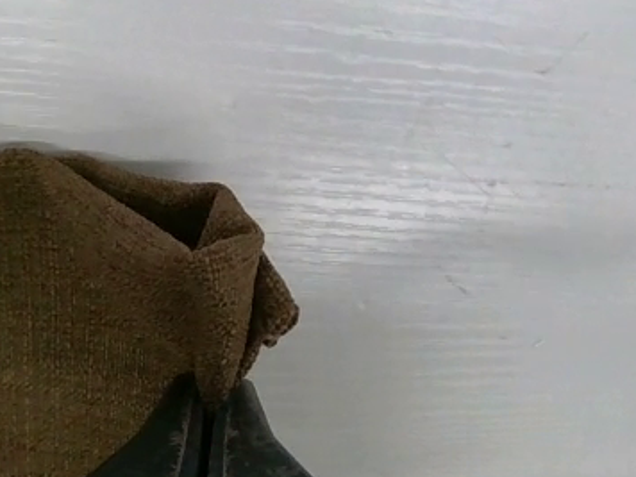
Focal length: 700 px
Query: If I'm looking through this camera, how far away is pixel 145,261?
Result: 13.9 centimeters
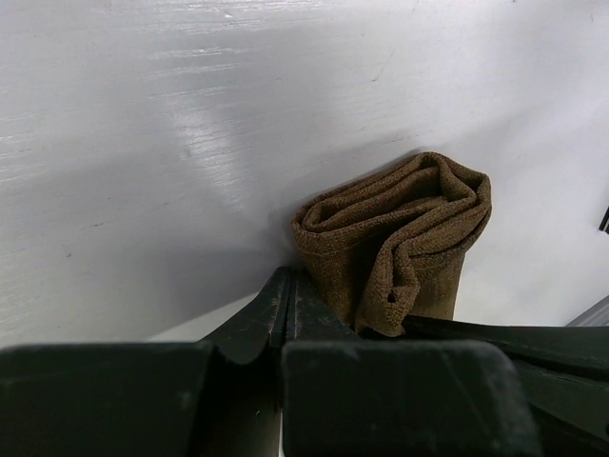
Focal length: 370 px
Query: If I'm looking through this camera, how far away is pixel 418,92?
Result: 13.9 centimeters
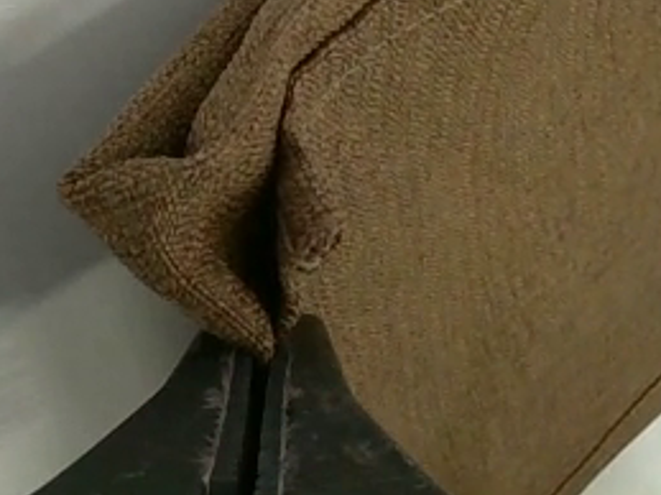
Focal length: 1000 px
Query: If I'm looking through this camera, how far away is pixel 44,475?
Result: 17.0 centimeters
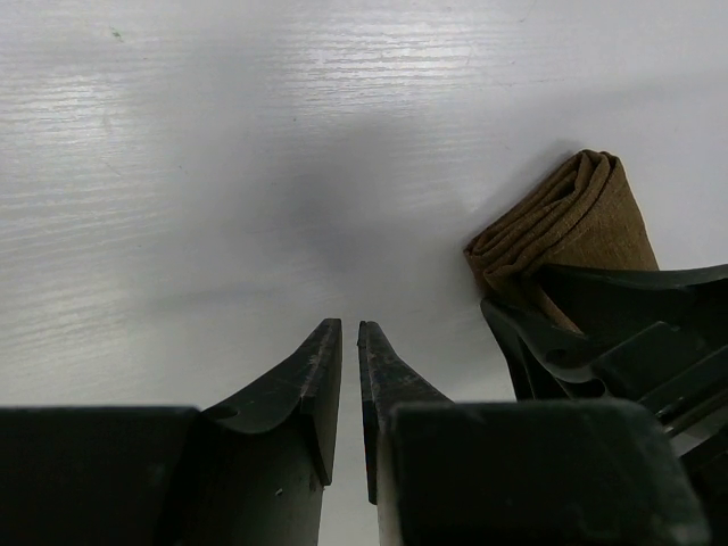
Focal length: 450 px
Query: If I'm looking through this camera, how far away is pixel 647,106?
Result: 22.6 centimeters
